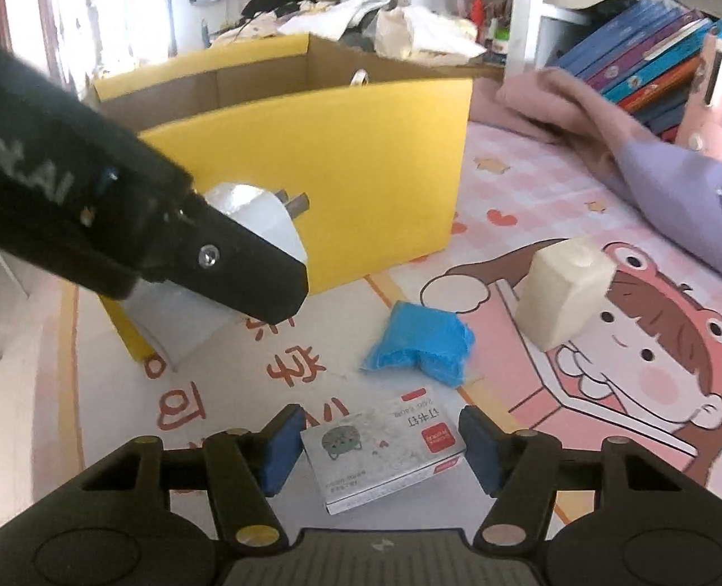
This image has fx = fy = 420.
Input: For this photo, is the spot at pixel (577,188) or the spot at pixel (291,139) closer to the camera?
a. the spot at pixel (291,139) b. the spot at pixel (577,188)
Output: a
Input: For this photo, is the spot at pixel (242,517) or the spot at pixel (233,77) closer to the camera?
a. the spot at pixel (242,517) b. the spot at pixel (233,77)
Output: a
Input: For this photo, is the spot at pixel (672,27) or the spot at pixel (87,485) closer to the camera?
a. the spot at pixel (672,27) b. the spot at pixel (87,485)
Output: b
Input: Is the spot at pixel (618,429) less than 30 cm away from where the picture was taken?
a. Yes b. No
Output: a
